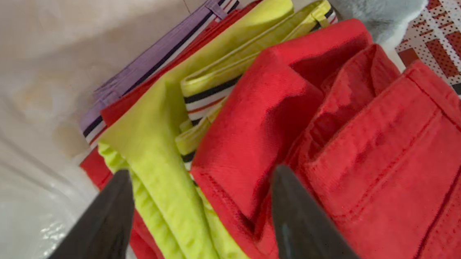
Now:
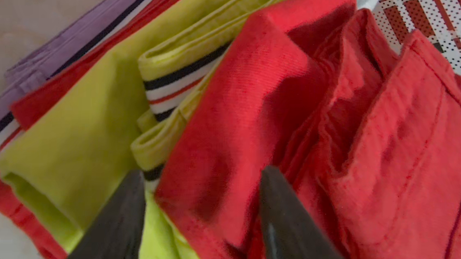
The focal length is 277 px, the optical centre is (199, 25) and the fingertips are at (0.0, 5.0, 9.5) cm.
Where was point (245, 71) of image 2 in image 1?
[252, 90]
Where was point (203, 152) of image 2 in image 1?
[221, 146]
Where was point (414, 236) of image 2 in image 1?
[383, 218]
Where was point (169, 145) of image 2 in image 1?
[198, 139]
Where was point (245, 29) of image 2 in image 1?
[256, 61]
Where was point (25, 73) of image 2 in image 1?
[106, 93]
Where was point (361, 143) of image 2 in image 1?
[334, 143]
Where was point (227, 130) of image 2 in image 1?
[238, 132]
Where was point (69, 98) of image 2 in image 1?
[134, 109]
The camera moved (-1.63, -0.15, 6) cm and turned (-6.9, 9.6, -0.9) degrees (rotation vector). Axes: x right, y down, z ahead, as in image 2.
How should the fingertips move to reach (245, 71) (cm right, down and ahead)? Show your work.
Same point in image 1: (252, 90)
Lens distortion: small
Without the rotation = (252, 90) rotated by (6.9, -9.6, 0.9) degrees = (204, 55)
Shift in x = 204 - 245 = -41 px
Pixels from centre = 204 - 199 = 5 px
Depth = (focal length × move right - pixels from centre × move ahead) / shift = (277 × (-1.63) - 5 × 6) / (-41) = (-451.51 - 30) / (-41) = -481.51 / (-41) = 11.7 cm
Right of the camera ≈ 2.0 cm
Down from the camera ≈ 1.8 cm
Offset = (right, down, depth) - fingertips = (2.0, 1.8, 11.7) - (0.0, 5.0, 9.5) = (2.0, -3.2, 2.2) cm
Is that point where the fingertips would close? no
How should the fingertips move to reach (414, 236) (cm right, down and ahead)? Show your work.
Same point in image 1: (383, 218)
Lens distortion: small
Without the rotation = (383, 218) rotated by (6.9, -9.6, 0.9) degrees = (310, 161)
Shift in x = 310 - 414 = -104 px
Pixels from centre = 310 - 199 = 111 px
Depth = (focal length × move right - pixels from centre × move ahead) / shift = (277 × (-1.63) - 111 × 6) / (-104) = (-451.51 - 666) / (-104) = -1117.51 / (-104) = 10.7 cm
Right of the camera ≈ 8.3 cm
Down from the camera ≈ 7.7 cm
Offset = (right, down, depth) - fingertips = (8.3, 7.7, 10.7) - (0.0, 5.0, 9.5) = (8.3, 2.7, 1.2) cm
Is that point where the fingertips would close? no
